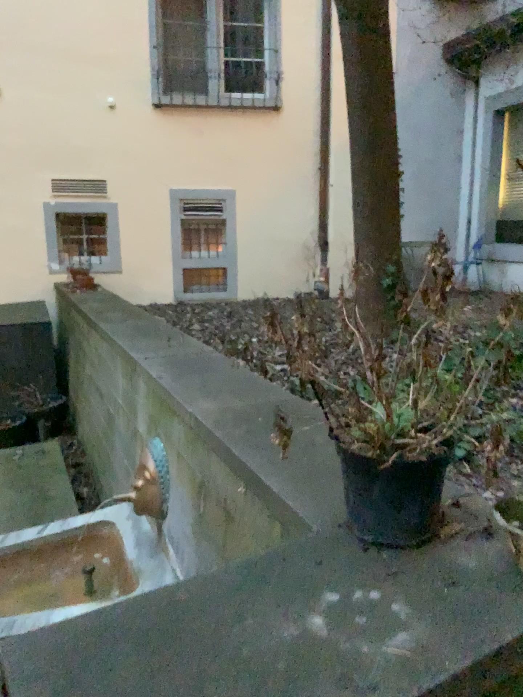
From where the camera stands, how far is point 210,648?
0.99m

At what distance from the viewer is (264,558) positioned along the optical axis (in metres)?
1.24

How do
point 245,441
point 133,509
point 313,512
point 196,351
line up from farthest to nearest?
point 196,351 > point 133,509 > point 245,441 > point 313,512

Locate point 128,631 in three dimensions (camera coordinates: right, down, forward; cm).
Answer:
(-23, 52, 103)

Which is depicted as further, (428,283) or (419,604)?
(428,283)

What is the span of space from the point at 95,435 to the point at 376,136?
299 centimetres

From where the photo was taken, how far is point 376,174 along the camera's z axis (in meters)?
3.97

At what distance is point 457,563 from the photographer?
1230 millimetres

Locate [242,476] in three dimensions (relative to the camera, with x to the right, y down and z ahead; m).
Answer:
(-0.06, 0.42, 1.80)

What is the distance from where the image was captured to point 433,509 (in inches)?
52.7

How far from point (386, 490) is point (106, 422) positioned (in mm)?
3204

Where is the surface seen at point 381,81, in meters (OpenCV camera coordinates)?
(0.79, -1.69, 3.81)

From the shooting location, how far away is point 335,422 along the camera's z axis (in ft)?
4.48

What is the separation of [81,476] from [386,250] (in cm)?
283

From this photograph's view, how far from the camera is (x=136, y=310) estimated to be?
460cm

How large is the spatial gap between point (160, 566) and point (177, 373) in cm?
88

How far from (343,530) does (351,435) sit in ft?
0.77

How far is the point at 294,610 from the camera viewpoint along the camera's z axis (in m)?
1.09

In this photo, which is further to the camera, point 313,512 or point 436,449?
point 313,512

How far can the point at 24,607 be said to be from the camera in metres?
2.53

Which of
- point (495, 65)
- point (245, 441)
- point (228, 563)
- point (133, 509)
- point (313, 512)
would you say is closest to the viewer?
point (313, 512)

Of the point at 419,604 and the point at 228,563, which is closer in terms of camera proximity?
the point at 419,604

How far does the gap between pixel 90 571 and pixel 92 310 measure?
2444 mm
